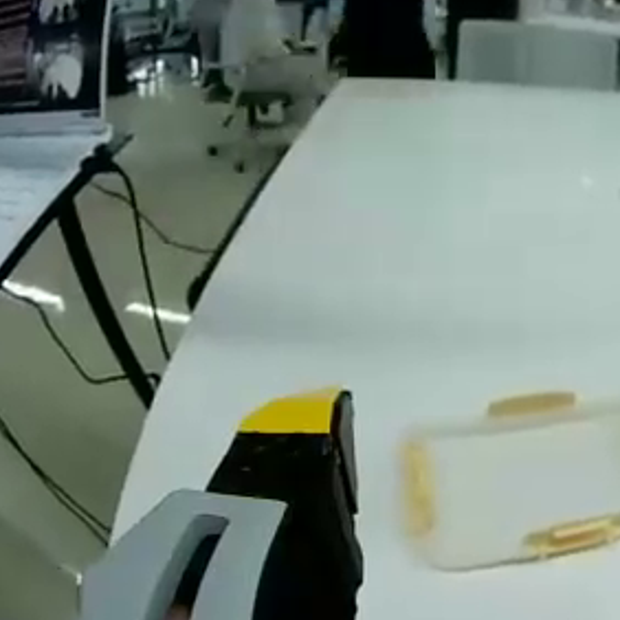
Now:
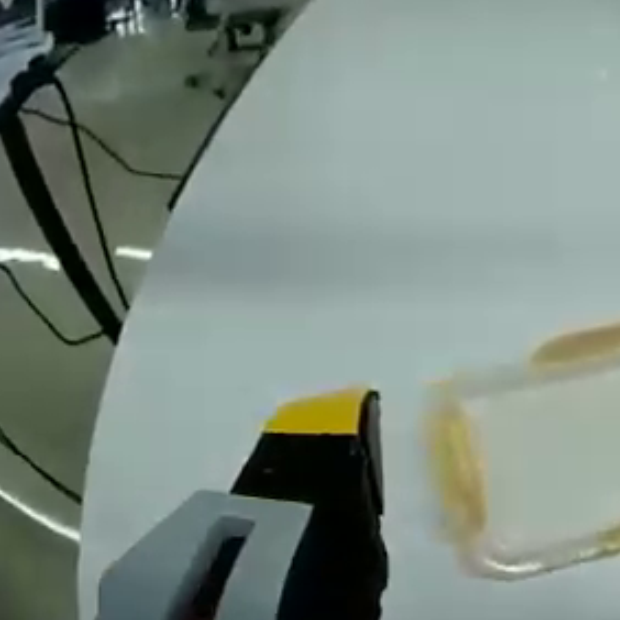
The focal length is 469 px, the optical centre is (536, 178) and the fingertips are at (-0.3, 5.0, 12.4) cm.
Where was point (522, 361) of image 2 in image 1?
[479, 414]
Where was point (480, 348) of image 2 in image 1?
[446, 402]
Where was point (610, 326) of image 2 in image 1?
[545, 393]
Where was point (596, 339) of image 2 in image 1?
[535, 402]
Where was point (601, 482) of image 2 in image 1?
[533, 507]
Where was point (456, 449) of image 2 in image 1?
[419, 472]
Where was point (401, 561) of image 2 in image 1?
[373, 553]
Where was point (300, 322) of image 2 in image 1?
[307, 376]
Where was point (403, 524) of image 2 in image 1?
[376, 528]
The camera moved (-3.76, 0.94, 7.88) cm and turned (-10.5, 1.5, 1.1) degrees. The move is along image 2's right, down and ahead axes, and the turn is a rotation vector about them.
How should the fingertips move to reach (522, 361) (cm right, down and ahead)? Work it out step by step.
In image 1: (479, 414)
Lens distortion: too large to triangulate
Depth ≈ 24.9 cm
Right of the camera ≈ -0.8 cm
Down from the camera ≈ 10.3 cm
Offset = (right, down, depth) − fingertips = (-0.8, 10.3, 24.9) − (-0.3, 5.0, 12.4) = (-0.5, 5.3, 12.5) cm
Between the fingers? no
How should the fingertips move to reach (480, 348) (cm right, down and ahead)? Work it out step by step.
In image 1: (446, 402)
Lens distortion: too large to triangulate
Depth ≈ 25.3 cm
Right of the camera ≈ -3.2 cm
Down from the camera ≈ 9.7 cm
Offset = (right, down, depth) − fingertips = (-3.2, 9.7, 25.3) − (-0.3, 5.0, 12.4) = (-2.9, 4.7, 12.9) cm
Between the fingers? no
